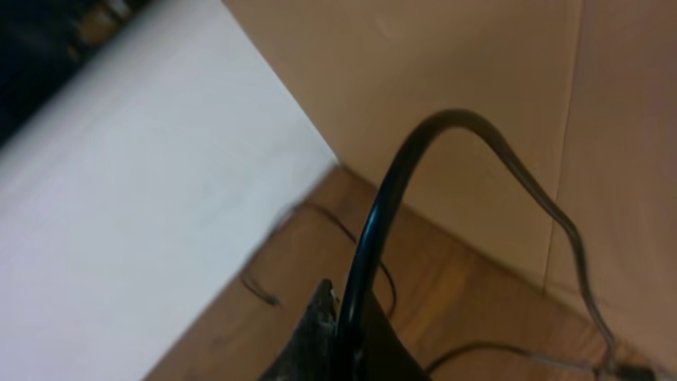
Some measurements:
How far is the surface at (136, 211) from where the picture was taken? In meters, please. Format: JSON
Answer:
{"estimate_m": 0.487}
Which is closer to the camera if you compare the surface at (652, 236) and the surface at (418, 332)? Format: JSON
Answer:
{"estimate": "surface at (652, 236)"}
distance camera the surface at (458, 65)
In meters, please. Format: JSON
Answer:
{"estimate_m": 0.227}
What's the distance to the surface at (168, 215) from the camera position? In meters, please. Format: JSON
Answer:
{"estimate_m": 0.521}
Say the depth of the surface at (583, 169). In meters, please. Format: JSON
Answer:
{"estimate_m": 0.223}
